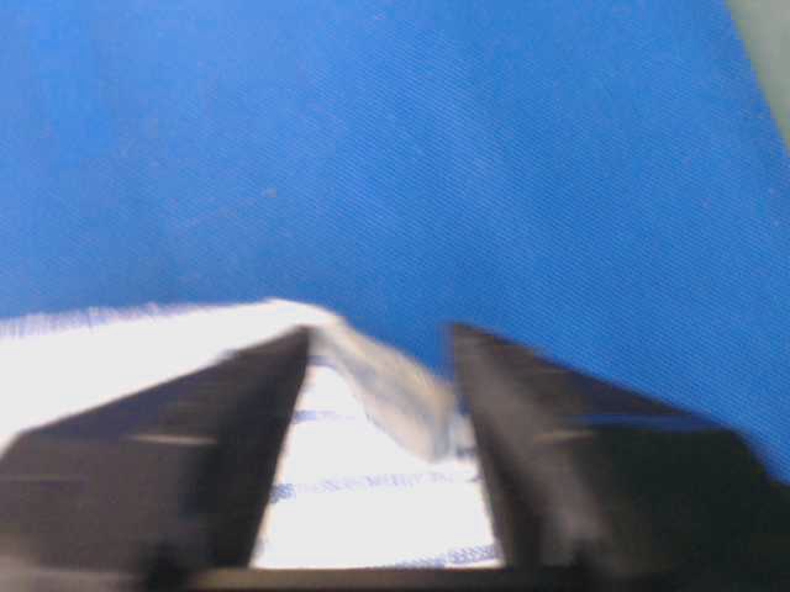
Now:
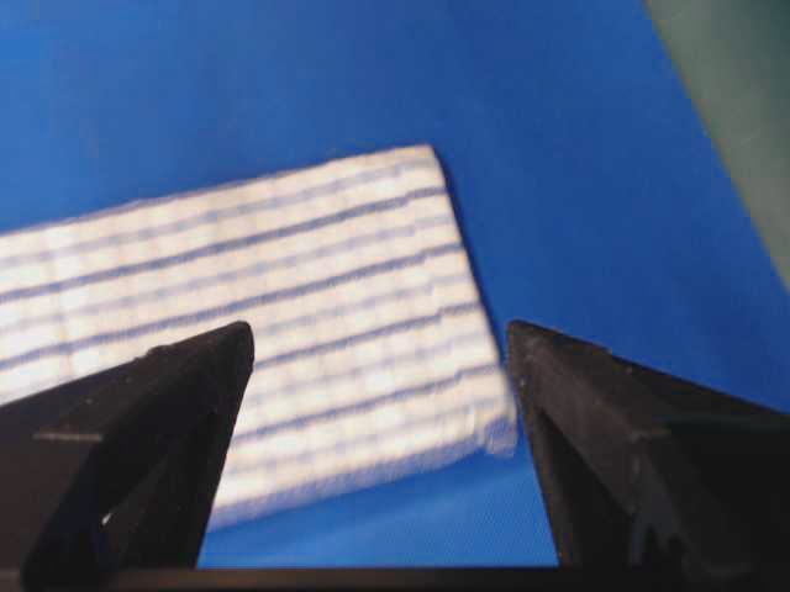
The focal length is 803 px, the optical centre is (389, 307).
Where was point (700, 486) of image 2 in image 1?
on the gripper
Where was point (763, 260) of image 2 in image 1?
out of view
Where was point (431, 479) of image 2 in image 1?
out of view
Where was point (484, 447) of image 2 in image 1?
out of view
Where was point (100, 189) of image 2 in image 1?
out of view
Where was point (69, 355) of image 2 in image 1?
out of view
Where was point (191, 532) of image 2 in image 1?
on the gripper
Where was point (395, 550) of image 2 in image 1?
out of view
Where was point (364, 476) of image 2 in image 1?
out of view
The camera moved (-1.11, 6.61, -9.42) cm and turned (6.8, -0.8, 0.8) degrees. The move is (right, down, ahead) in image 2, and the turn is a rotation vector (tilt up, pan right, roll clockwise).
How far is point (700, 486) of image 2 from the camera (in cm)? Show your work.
Match in image 1: it moves with the camera, so can't triangulate
Depth by eye ≈ 8.2 cm
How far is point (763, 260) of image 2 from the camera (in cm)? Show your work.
Match in image 1: out of view, so can't triangulate
Depth by eye ≈ 32.7 cm
